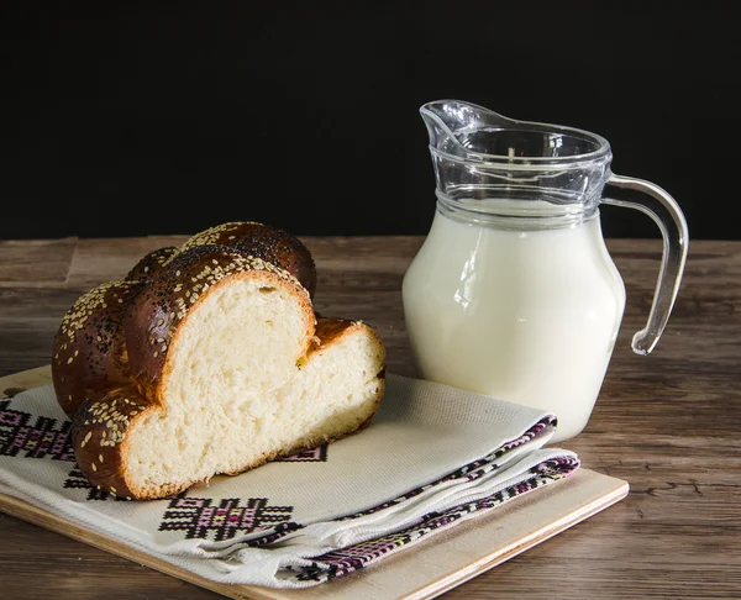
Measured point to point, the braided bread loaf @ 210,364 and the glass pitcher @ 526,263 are 17.3cm apart.
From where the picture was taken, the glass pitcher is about 93.7cm away.
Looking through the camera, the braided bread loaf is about 89.2cm away.
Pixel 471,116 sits 100.8cm from the camera.
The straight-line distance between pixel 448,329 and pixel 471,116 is 13.0cm.
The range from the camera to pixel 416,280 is 98.1cm.
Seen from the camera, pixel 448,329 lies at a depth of 95.5cm.
